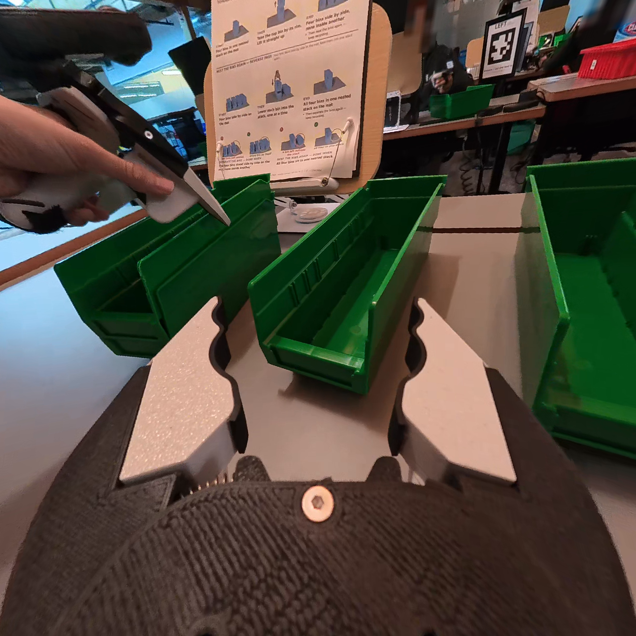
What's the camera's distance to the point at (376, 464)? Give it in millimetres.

59 millimetres

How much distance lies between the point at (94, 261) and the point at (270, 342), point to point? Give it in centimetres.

20.6 centimetres

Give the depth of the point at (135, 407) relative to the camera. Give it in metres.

0.072 metres

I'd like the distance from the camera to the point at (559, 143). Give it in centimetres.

147.4 centimetres

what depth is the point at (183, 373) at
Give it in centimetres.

8.2 centimetres

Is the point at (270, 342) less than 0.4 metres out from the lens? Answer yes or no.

yes

